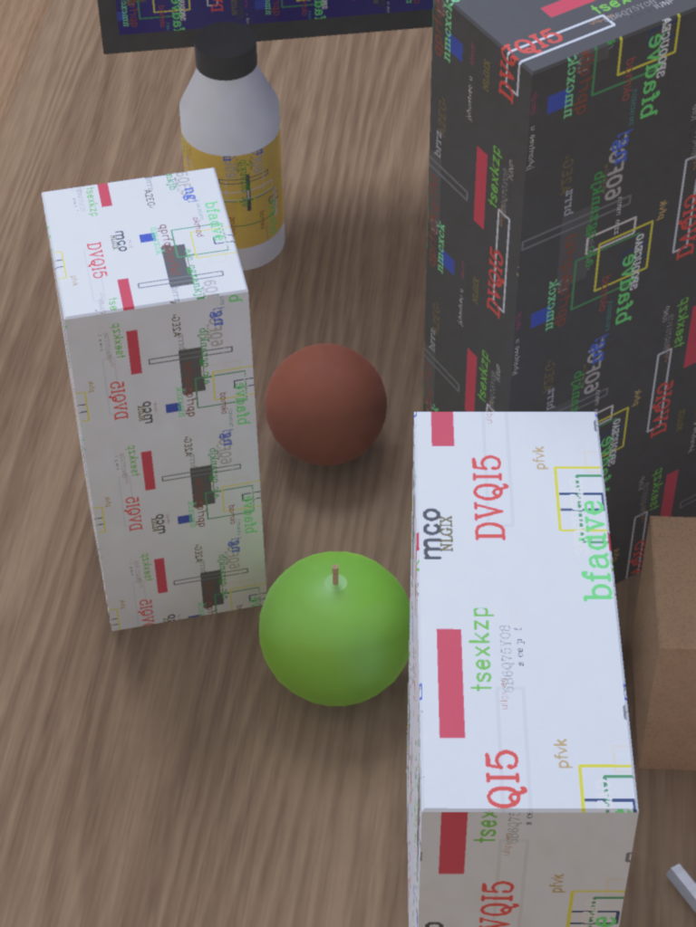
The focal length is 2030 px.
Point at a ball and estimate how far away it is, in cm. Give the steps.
Position in the image: (325, 405)
Edge pixels: (283, 362), (369, 447)
Size in the image = sqrt((369 - 283)^2 + (447 - 362)^2) = 121 px
Actual size ≈ 5.6 cm
Depth = focal length * actual size / size in the image = 2030 * 5.6 / 121 = 94.0 cm
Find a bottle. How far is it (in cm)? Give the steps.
Position in the image: (236, 138)
Edge pixels: (183, 148), (280, 143)
Size in the image = sqrt((280 - 183)^2 + (148 - 143)^2) = 97 px
Actual size ≈ 4.8 cm
Depth = focal length * actual size / size in the image = 2030 * 4.8 / 97 = 100.5 cm
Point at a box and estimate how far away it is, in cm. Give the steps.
Position in the image: (161, 393)
Edge pixels: (75, 412), (253, 384)
Size in the image = sqrt((253 - 75)^2 + (412 - 384)^2) = 180 px
Actual size ≈ 7.0 cm
Depth = focal length * actual size / size in the image = 2030 * 7.0 / 180 = 78.9 cm
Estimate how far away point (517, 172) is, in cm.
69.0
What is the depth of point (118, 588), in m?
0.87
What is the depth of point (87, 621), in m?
0.89
